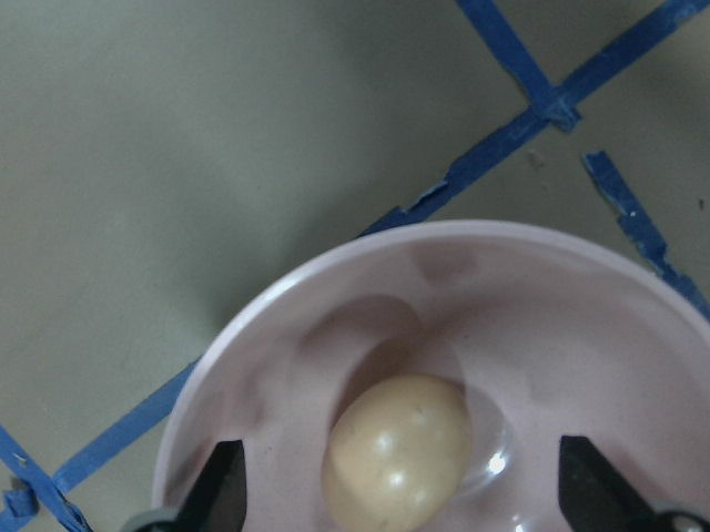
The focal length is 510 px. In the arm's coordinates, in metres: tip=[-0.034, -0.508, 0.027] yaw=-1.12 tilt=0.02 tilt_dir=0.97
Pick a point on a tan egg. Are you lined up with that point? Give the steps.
Tan egg: pixel (397, 454)
Spot straight below the gripper: (397, 452)
Offset right in the picture ≈ 0.000 m
Offset up in the picture ≈ 0.000 m
Picture right, in the arm's axes = (cos(yaw), sin(yaw)) = (cos(-1.12), sin(-1.12)) = (0.436, -0.900)
Picture up, in the arm's axes = (-sin(yaw), cos(yaw)) = (0.900, 0.436)
Move = offset right · picture right + offset up · picture up = 0.000 · (0.436, -0.900) + 0.000 · (0.900, 0.436) = (0.000, 0.000) m
Target = tip + move = (-0.034, -0.508) + (0.000, 0.000) = (-0.034, -0.508) m
Distance to move = √(0.000² + 0.000²) = 0.000 m
Lined up (within 0.02 m)? 0.000 < 0.02, so yes
